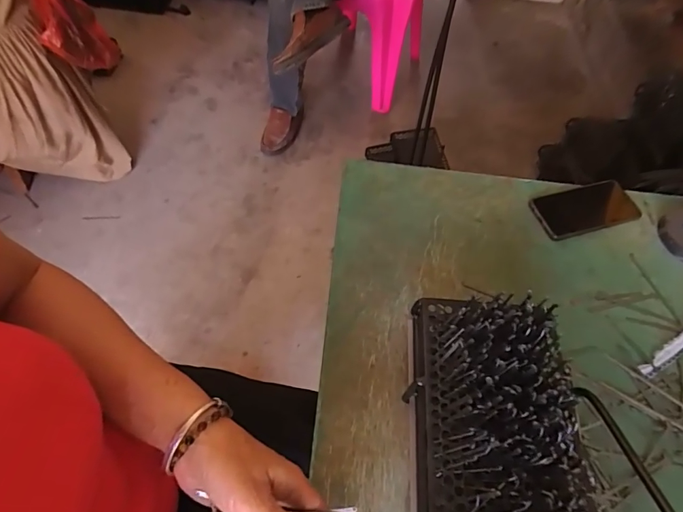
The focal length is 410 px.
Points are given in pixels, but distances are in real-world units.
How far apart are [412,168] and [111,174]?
116.4cm

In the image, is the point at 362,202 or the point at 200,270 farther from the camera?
the point at 200,270

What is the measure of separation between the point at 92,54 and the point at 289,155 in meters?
0.640

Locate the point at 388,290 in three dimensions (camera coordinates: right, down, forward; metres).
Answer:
(0.061, 0.045, 0.529)

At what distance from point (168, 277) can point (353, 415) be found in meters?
0.916

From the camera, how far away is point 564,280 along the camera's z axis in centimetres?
55.9

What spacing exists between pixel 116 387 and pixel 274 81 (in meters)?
1.247

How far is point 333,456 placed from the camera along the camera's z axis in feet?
1.392

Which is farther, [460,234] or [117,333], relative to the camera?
[460,234]

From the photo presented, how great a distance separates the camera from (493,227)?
59.2cm

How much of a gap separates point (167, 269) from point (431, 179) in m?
0.878

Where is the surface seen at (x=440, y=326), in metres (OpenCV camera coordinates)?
(0.103, 0.073, 0.420)

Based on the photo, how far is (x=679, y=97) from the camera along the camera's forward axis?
1.095m

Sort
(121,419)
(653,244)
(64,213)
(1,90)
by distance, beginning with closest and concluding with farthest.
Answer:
(121,419)
(653,244)
(1,90)
(64,213)

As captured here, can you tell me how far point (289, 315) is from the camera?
1152 millimetres

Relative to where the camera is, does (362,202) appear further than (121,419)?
Yes

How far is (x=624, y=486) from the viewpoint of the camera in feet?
1.396

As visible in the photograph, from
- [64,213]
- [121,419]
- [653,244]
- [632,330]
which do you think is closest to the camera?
[121,419]

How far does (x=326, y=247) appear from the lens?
4.234 feet

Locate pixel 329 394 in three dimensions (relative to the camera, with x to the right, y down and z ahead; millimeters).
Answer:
(-13, 155, 458)

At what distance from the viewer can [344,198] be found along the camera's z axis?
598mm

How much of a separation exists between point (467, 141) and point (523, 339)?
1.501 metres

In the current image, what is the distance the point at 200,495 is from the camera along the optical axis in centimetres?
30.3
